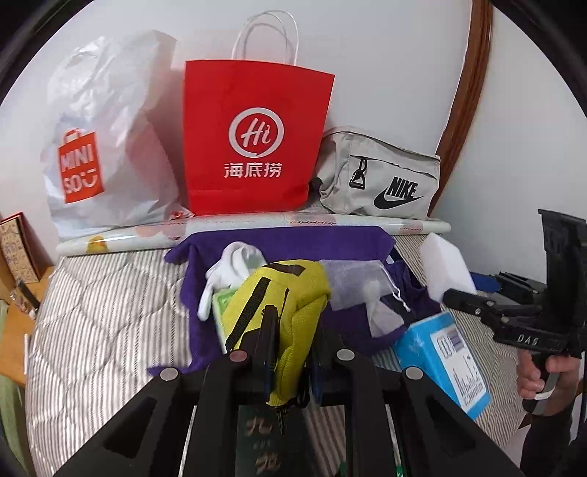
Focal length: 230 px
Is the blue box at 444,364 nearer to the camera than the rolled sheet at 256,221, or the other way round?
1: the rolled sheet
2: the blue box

2

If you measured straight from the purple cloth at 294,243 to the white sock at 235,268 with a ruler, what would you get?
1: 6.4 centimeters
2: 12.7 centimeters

2

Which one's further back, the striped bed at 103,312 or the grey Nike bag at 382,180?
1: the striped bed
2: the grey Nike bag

2

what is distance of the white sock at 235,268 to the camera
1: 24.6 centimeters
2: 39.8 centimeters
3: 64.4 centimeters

1

